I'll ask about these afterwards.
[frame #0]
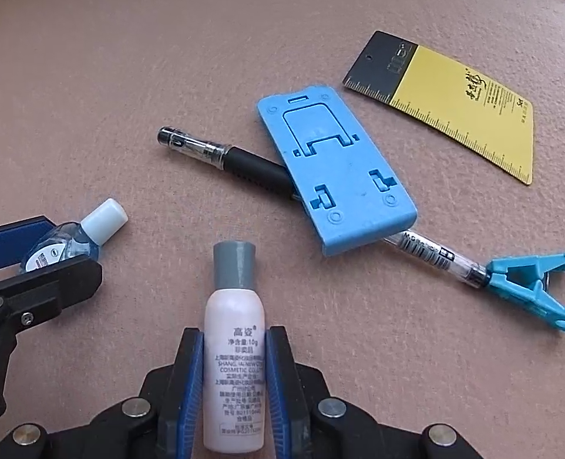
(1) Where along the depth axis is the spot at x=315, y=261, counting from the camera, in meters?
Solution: About 0.154 meters.
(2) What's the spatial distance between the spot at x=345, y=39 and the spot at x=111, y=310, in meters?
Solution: It comes to 0.197 meters.
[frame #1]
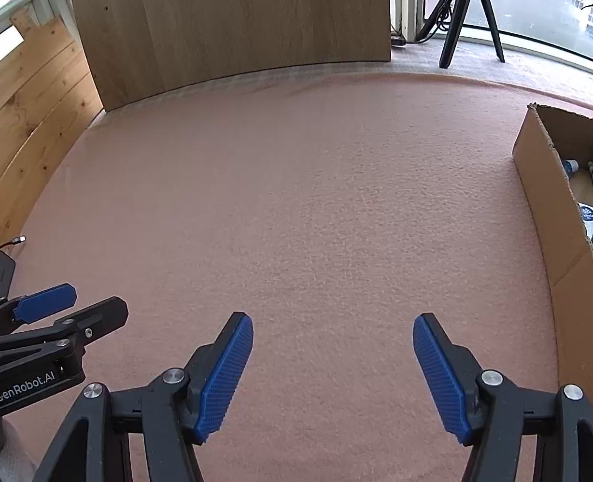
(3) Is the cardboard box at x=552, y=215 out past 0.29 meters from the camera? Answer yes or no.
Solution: No
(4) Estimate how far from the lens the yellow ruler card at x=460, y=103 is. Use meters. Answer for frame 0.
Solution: Depth: 0.172 meters.
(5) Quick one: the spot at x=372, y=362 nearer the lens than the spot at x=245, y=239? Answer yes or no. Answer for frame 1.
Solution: Yes
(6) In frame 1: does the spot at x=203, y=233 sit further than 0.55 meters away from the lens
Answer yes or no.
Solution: No
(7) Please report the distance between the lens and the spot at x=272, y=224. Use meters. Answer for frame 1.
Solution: About 0.237 meters.
